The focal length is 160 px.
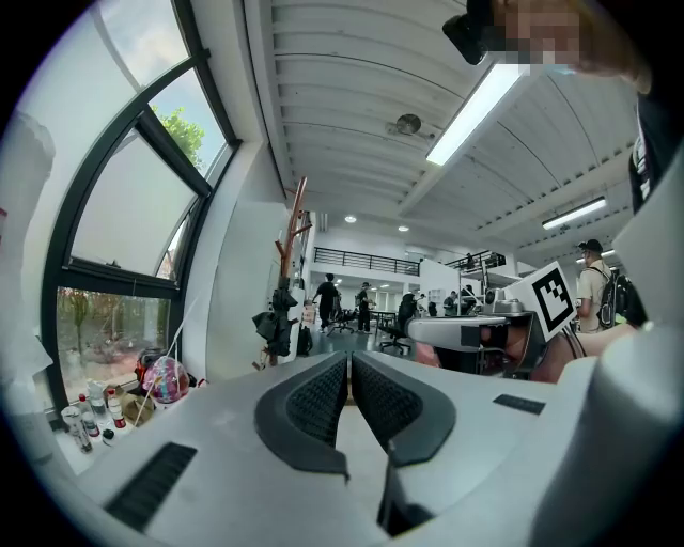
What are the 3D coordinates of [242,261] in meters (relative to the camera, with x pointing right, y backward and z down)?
(-0.727, -1.034, -0.084)

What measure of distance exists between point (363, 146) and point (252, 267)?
1.726 m

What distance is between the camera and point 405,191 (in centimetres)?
223.5

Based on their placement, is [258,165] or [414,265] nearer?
[258,165]

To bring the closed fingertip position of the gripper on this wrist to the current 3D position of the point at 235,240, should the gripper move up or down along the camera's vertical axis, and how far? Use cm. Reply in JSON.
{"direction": "up", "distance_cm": 29.1}

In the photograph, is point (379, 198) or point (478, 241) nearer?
point (379, 198)

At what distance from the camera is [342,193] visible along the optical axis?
2.517m

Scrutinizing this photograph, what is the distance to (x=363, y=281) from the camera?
13.698 feet

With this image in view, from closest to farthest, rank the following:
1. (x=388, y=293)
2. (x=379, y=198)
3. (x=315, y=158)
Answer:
(x=315, y=158) < (x=379, y=198) < (x=388, y=293)

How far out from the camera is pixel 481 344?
0.395 feet

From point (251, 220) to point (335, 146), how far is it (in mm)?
1330

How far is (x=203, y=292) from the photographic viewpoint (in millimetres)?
951

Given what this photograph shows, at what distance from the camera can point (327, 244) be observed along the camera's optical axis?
4.043 meters

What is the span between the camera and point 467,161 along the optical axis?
141.0 centimetres

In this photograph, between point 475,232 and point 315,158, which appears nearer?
point 315,158

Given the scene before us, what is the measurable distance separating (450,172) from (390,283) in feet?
9.745

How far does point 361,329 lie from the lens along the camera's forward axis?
4062mm

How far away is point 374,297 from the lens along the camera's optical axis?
4141 mm

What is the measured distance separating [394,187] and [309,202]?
4.489ft

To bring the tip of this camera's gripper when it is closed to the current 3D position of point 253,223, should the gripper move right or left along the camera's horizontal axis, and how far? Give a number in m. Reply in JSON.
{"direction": "left", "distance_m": 0.686}

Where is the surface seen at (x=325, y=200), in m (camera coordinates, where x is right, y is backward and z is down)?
(-0.316, -2.530, -1.208)

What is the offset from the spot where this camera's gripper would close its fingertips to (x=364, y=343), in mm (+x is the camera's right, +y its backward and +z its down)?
(435, -3216, 1480)

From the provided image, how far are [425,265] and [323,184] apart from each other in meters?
3.336

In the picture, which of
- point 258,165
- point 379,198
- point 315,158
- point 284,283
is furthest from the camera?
point 379,198

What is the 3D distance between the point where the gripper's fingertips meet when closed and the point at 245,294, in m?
1.130

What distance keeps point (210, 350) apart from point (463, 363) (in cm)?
140.3

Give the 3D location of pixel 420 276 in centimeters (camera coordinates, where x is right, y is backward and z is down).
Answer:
(205.9, -413.8, 8.5)
